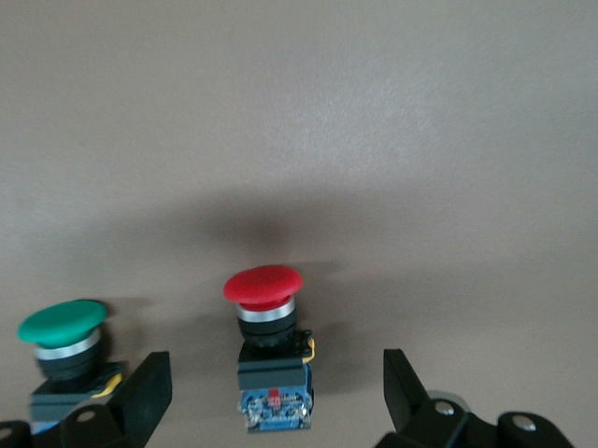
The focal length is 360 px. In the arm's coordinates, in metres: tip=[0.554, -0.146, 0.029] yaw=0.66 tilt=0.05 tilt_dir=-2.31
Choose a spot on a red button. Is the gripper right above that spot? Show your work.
Red button: at (266, 347)
Spot straight below the gripper: (282, 334)
Offset right in the picture: about -0.009 m
Offset up in the picture: about -0.006 m
Picture right, in the arm's axes = (cos(yaw), sin(yaw)) = (cos(0.66), sin(0.66)) = (0.790, 0.613)
Picture up, in the arm's axes = (-sin(yaw), cos(yaw)) = (-0.613, 0.790)
Move = offset right * picture right + offset up * picture up = -0.009 * (0.790, 0.613) + (-0.006) * (-0.613, 0.790) = (-0.003, -0.010) m
Goal = tip + move = (0.554, -0.146) + (-0.003, -0.010) = (0.551, -0.156) m
Distance to move = sqrt((-0.003)^2 + (-0.010)^2) = 0.010 m
Lined up (within 0.02 m)? 0.010 < 0.02, so yes
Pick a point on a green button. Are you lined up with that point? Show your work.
Green button: at (63, 359)
Spot straight below the gripper: (282, 334)
Offset right in the picture: about -0.112 m
Offset up in the picture: about -0.011 m
Picture right, in the arm's axes = (cos(yaw), sin(yaw)) = (cos(0.66), sin(0.66)) = (0.790, 0.613)
Picture up, in the arm's axes = (-sin(yaw), cos(yaw)) = (-0.613, 0.790)
Move = offset right * picture right + offset up * picture up = -0.112 * (0.790, 0.613) + (-0.011) * (-0.613, 0.790) = (-0.082, -0.077) m
Goal = tip + move = (0.554, -0.146) + (-0.082, -0.077) = (0.472, -0.223) m
Distance to move = sqrt((-0.082)^2 + (-0.077)^2) = 0.112 m
Lined up (within 0.02 m)? 0.112 >= 0.02, so no
